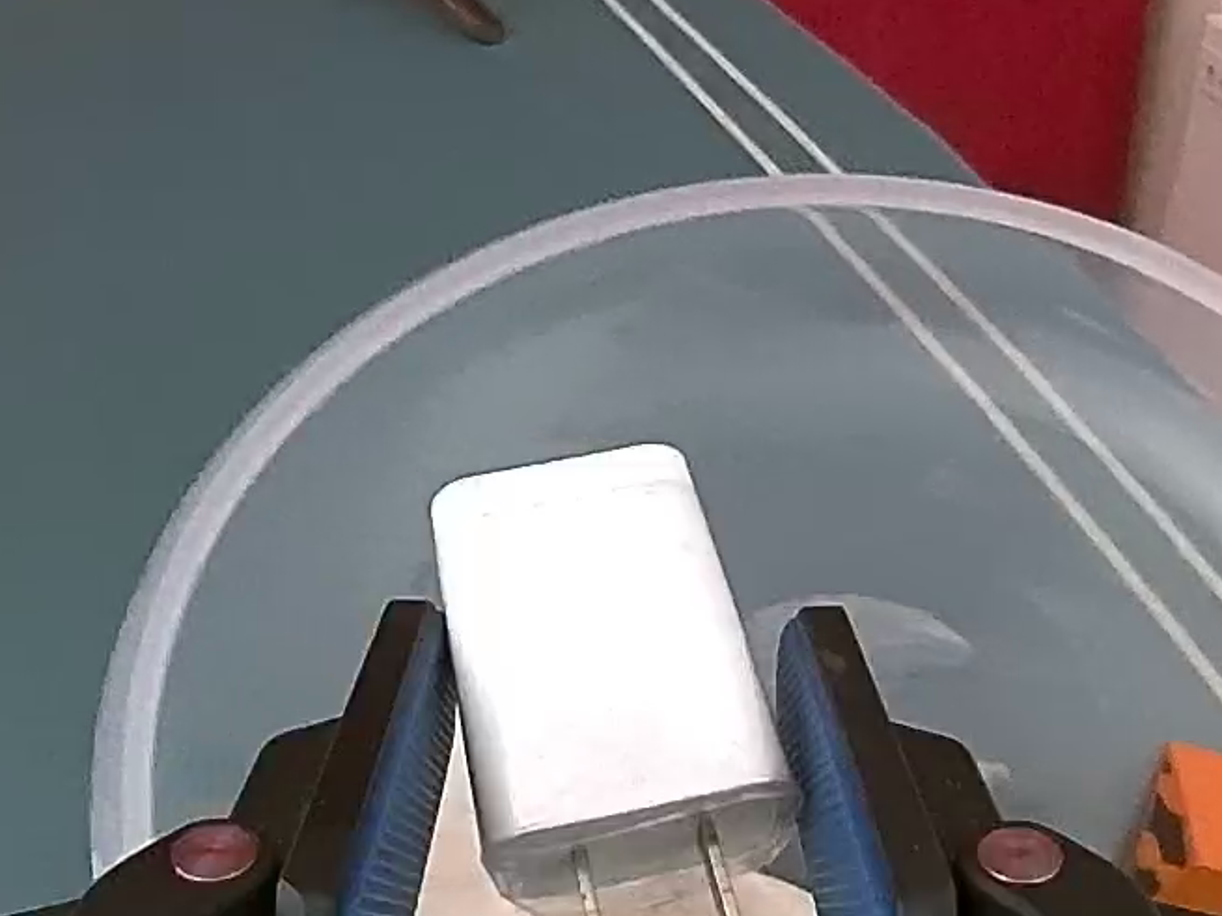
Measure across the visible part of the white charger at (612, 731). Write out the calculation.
Physical size: about 2.9 cm
Opposite edges: (468, 758), (767, 703)
Size in pixels = sqrt((767 - 468)^2 + (758 - 703)^2) = 304 px
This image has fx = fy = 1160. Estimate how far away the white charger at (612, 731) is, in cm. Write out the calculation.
Depth = focal length * physical size / size in pixels = 1160 * 2.9 / 304 = 11.1 cm
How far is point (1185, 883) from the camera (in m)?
0.12
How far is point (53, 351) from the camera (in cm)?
27.6
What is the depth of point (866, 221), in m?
0.24
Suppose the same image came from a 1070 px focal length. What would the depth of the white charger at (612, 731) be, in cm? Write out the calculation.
Depth = focal length * physical size / size in pixels = 1070 * 2.9 / 304 = 10.2 cm
